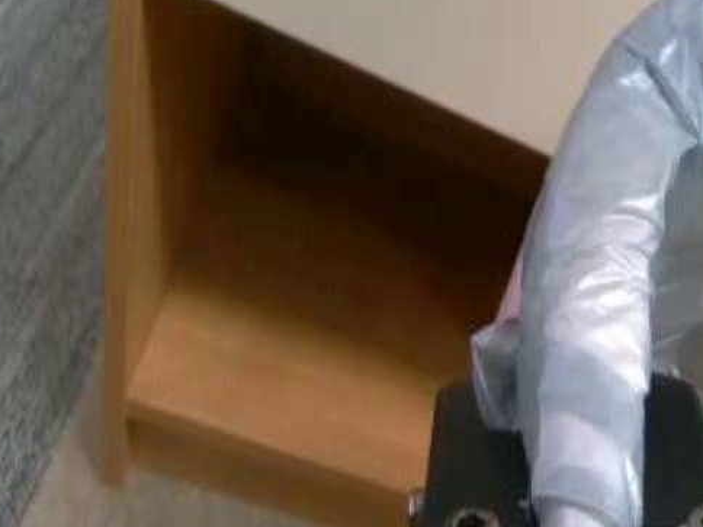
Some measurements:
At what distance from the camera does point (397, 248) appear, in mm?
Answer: ~578 mm
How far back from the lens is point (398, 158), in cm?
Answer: ~64.7 cm
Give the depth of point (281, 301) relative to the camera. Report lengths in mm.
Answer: ~513 mm
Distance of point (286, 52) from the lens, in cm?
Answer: ~65.7 cm
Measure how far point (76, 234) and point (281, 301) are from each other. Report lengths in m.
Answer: ~0.184 m
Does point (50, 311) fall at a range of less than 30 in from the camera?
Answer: yes
